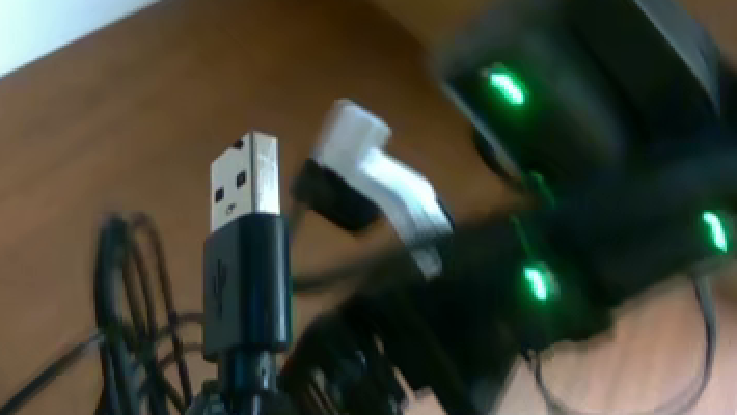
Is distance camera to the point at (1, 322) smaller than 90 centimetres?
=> Yes.
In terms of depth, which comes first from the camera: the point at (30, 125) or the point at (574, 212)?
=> The point at (574, 212).
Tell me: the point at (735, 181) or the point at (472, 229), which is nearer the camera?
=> The point at (735, 181).
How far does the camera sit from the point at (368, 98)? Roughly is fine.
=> 85 centimetres.
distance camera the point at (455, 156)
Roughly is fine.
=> 86 centimetres.
